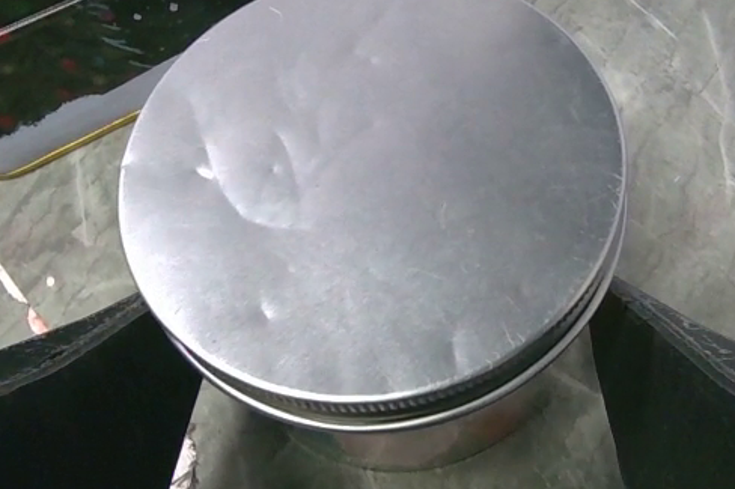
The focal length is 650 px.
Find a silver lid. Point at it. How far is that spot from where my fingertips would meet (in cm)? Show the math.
Where the fingertips would meet: pixel (399, 286), depth ≈ 14.9 cm
Silver lid: pixel (372, 191), depth ≈ 9.9 cm
Ahead = object depth − fingertip depth = 9.9 − 14.9 = -5.0 cm
Right of the fingertips ≈ -0.2 cm
Down from the fingertips ≈ -2.0 cm
Distance = √(ahead² + right² + down²) = √((-5.0)² + (-0.2)² + (-2.0)²) = 5.4 cm
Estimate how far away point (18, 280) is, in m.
0.177
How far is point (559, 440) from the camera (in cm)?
14.5
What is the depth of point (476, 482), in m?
0.142
